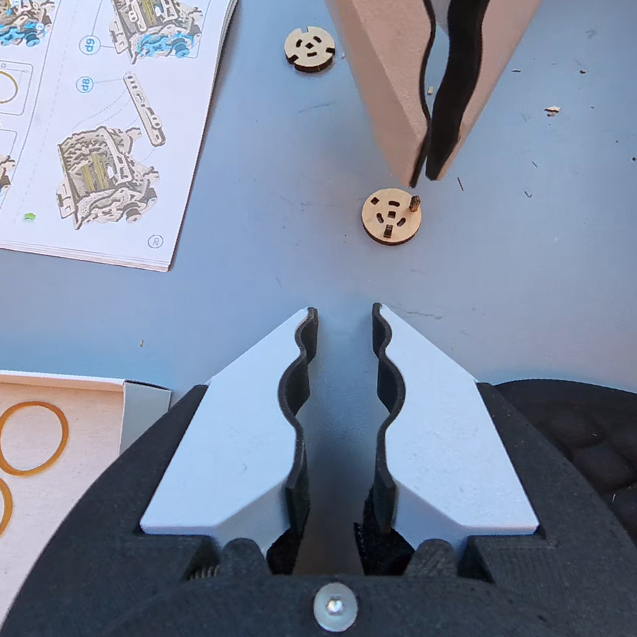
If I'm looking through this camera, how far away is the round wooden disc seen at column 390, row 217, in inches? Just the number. 6.6
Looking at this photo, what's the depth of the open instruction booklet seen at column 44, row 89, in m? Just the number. 0.196
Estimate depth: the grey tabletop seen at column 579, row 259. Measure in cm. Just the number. 15.6
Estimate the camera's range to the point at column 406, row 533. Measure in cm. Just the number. 6.9
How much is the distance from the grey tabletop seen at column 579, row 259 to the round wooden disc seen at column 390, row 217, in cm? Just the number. 8.3
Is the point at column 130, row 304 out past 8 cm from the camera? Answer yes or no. yes
